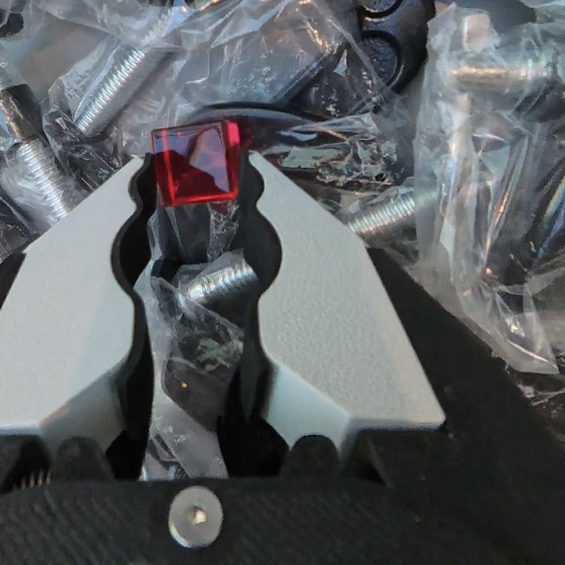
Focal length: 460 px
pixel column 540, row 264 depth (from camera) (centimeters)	12.9
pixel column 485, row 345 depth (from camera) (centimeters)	14.8
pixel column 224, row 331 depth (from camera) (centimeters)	15.9
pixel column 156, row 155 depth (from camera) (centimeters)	13.2
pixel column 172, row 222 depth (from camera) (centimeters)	17.3
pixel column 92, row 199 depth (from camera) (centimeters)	10.2
